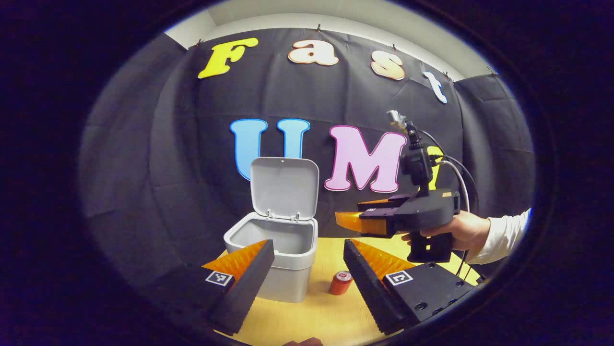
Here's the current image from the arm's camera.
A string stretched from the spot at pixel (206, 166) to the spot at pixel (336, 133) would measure 64.0 cm.
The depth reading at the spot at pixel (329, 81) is 55.4 cm.
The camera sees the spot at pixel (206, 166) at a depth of 64.0 cm.
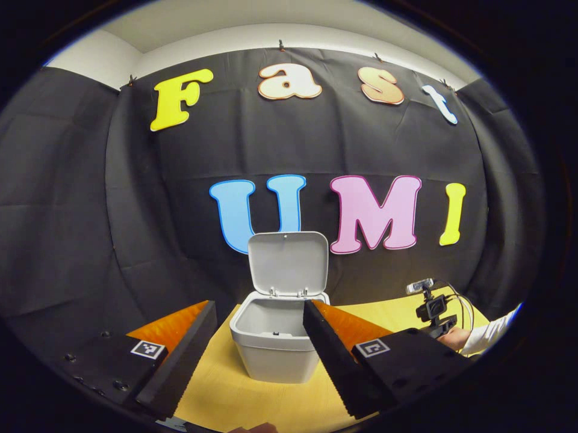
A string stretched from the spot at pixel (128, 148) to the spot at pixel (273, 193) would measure 66.9 cm.
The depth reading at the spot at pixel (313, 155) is 63.5 cm.
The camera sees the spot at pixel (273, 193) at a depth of 66.1 cm.
